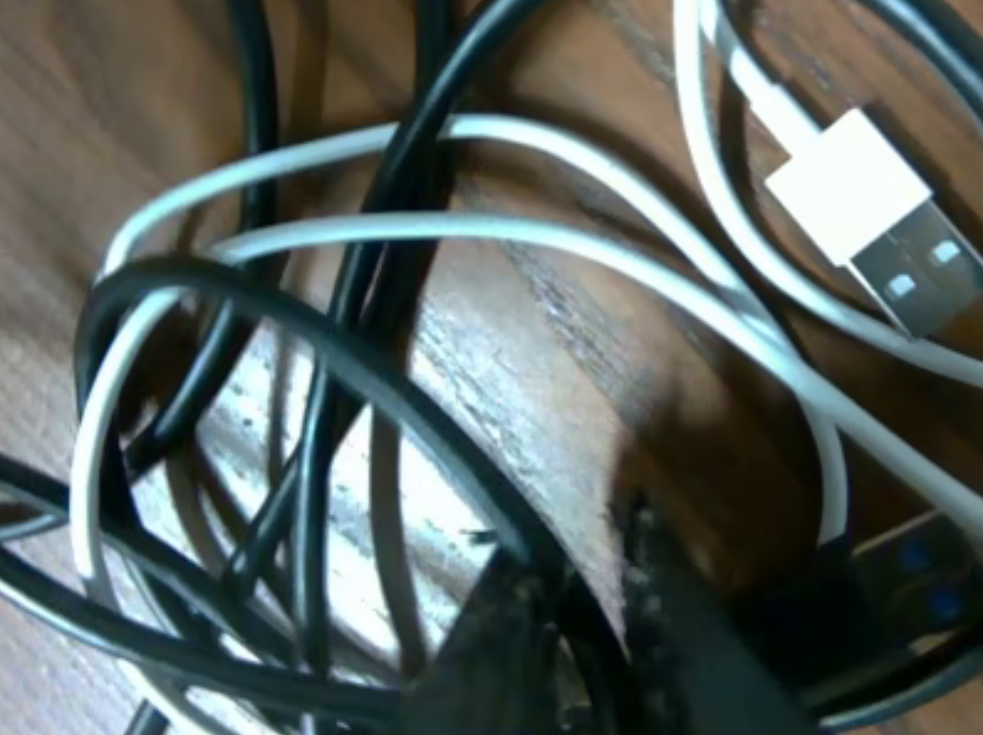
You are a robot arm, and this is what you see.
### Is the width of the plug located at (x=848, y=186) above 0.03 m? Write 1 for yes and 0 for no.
0

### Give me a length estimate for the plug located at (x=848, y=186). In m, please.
0.027 m.

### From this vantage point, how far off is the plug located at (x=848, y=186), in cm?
9.5 cm.

